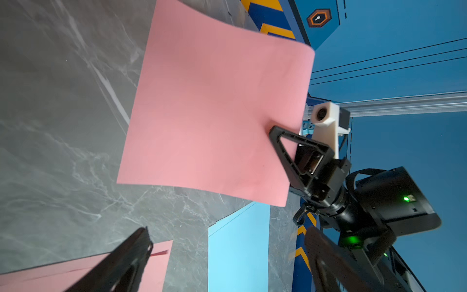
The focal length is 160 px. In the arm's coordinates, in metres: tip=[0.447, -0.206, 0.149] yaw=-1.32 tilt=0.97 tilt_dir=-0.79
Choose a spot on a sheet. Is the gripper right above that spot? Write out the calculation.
Sheet: at (239, 234)
Where the gripper would land: (133, 190)
Offset right in the picture ≈ 0.196 m
Offset up in the picture ≈ -0.134 m
Picture right, in the arm's axes = (cos(yaw), sin(yaw)) = (cos(-1.32), sin(-1.32)) = (0.248, -0.969)
Picture up, in the arm's axes = (-sin(yaw), cos(yaw)) = (0.969, 0.248)
Move = offset right * picture right + offset up * picture up = 0.196 * (0.248, -0.969) + (-0.134) * (0.969, 0.248) = (-0.081, -0.223) m
Goal = tip + move = (0.447, -0.206) + (-0.081, -0.223) = (0.366, -0.429) m
Distance to move = sqrt((-0.081)^2 + (-0.223)^2) = 0.237 m
Lined up (within 0.02 m)? 0.237 >= 0.02, so no
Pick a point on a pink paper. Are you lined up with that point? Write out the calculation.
Pink paper: at (224, 79)
Where the gripper would land: (133, 190)
Offset right in the picture ≈ 0.098 m
Offset up in the picture ≈ 0.126 m
Picture right, in the arm's axes = (cos(yaw), sin(yaw)) = (cos(-1.32), sin(-1.32)) = (0.248, -0.969)
Picture up, in the arm's axes = (-sin(yaw), cos(yaw)) = (0.969, 0.248)
Move = offset right * picture right + offset up * picture up = 0.098 * (0.248, -0.969) + 0.126 * (0.969, 0.248) = (0.146, -0.064) m
Goal = tip + move = (0.447, -0.206) + (0.146, -0.064) = (0.593, -0.270) m
Distance to move = sqrt(0.146^2 + (-0.064)^2) = 0.159 m
Lined up (within 0.02 m)? 0.159 >= 0.02, so no
